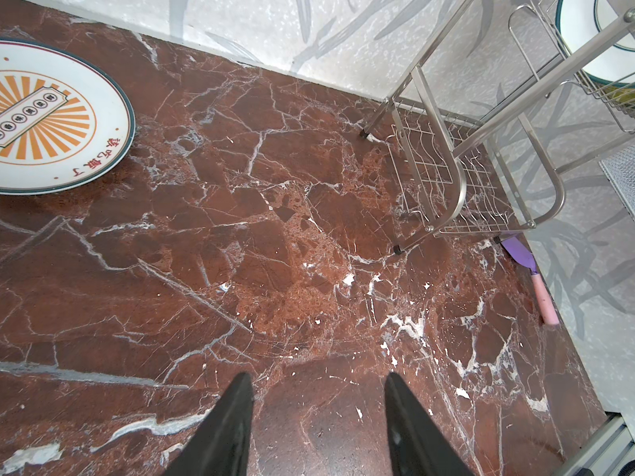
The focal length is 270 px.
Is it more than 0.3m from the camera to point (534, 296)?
Yes
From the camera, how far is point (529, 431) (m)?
0.438m
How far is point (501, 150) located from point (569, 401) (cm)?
60.2cm
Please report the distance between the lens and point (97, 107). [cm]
31.9cm
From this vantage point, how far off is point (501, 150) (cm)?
77.3cm
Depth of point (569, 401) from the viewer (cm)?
51.2cm
